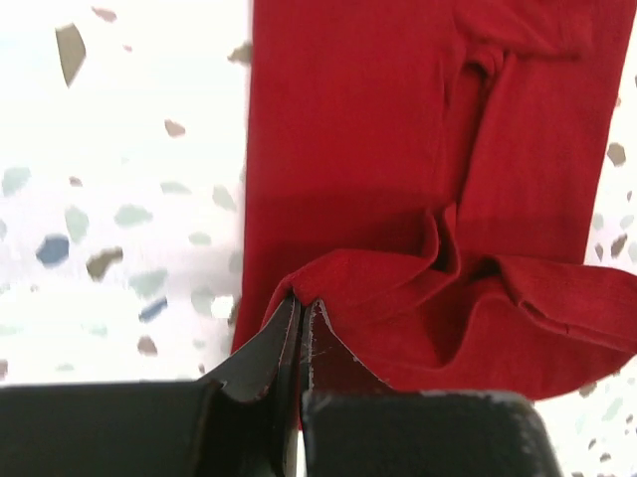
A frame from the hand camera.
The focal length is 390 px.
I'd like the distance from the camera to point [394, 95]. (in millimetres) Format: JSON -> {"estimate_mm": 213}
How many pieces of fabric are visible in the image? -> There is one piece of fabric visible.
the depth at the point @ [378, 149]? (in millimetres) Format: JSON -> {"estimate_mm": 216}
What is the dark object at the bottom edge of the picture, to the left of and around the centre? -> It is a black gripper with its narrow fingers pointing upward.
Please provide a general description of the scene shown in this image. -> A piece of red fabric lies on a pale surface scattered with speckles of grey, green, brown and blue. The fabric is partly folded and wrinkled. A dark gripper reaches in from the bottom edge of the image, with its tips at the fabric.
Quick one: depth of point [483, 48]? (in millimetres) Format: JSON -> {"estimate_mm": 218}
